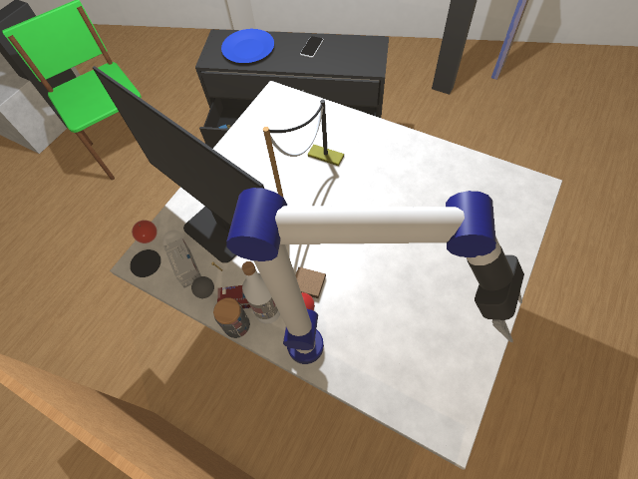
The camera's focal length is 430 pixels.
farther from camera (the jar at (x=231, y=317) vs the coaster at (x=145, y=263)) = The coaster
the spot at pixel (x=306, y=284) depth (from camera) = 4 ft
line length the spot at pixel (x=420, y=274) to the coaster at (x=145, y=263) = 3 ft
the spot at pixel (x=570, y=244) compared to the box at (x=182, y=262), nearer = The box at (x=182, y=262)
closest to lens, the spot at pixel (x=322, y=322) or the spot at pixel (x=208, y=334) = The spot at pixel (x=322, y=322)
